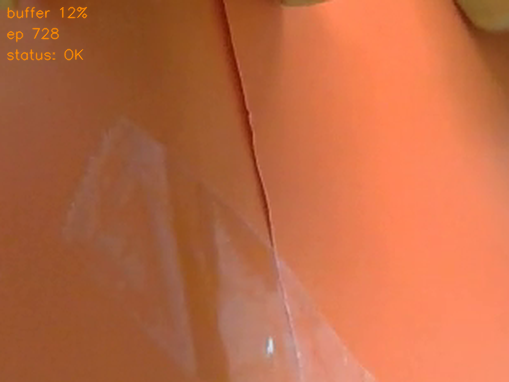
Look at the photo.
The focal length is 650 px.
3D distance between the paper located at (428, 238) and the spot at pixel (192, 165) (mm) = 49
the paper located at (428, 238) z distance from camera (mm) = 112
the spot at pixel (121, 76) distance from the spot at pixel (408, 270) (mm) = 53
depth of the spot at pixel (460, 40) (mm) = 151
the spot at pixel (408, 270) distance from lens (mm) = 104
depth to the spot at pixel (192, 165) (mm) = 80
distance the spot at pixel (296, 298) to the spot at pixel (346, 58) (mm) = 45
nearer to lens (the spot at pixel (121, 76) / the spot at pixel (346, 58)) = spot at pixel (121, 76)
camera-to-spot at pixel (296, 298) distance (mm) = 83
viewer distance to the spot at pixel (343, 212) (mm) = 96
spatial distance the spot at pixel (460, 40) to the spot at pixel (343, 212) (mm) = 73
